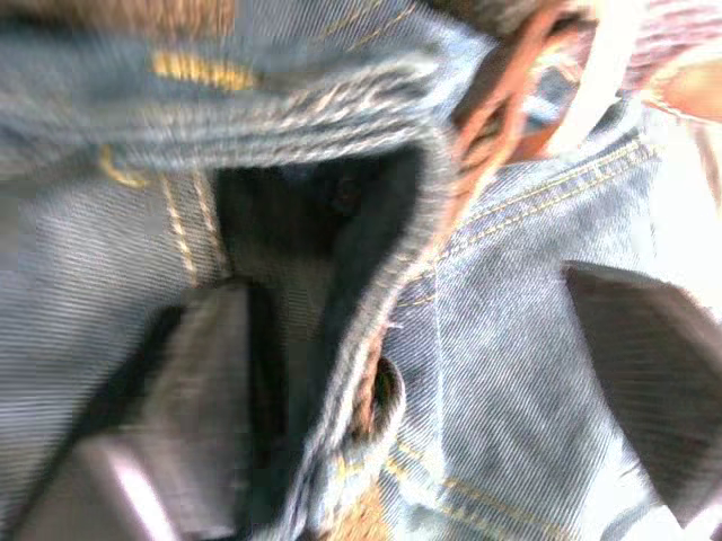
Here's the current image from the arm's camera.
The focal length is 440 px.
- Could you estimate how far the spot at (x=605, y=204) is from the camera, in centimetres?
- It's 16.2 cm away.
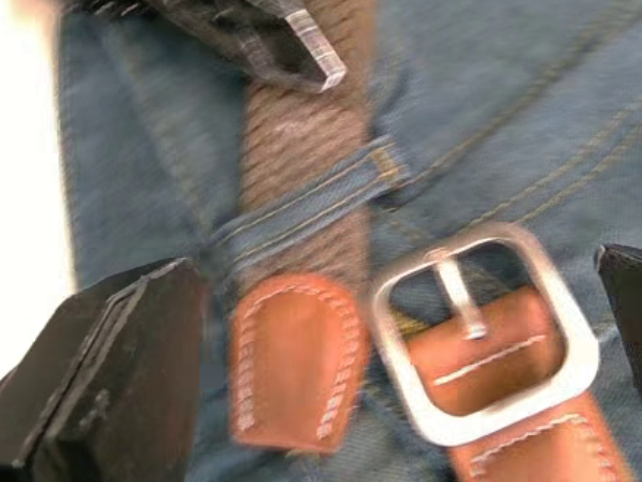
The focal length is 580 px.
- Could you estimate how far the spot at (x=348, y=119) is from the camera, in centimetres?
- It's 15.6 cm away.
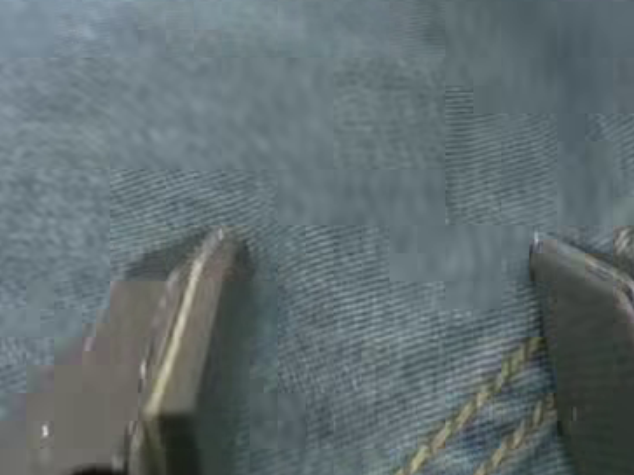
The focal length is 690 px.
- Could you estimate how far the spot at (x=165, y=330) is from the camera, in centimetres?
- It's 6.7 cm away.
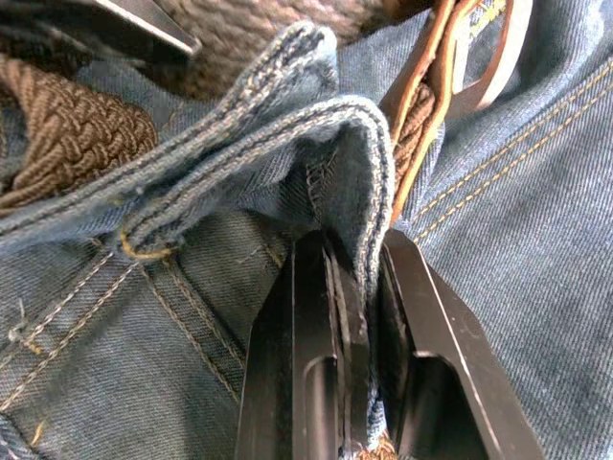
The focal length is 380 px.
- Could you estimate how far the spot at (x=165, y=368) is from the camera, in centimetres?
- It's 9.4 cm away.
